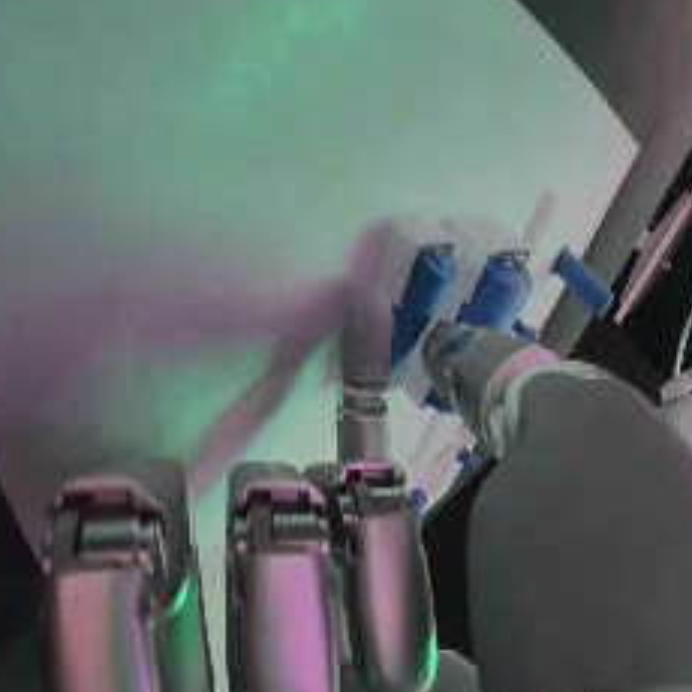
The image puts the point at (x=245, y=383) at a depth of 4.8in.
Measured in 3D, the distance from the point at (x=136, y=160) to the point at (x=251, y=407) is 2.9in.
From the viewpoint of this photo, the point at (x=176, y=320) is 3.7in away.
